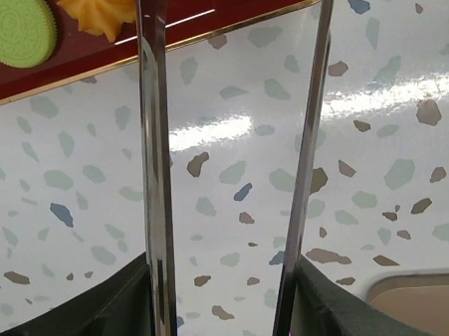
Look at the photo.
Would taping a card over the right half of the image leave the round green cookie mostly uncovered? yes
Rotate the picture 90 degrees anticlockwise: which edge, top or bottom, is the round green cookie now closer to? bottom
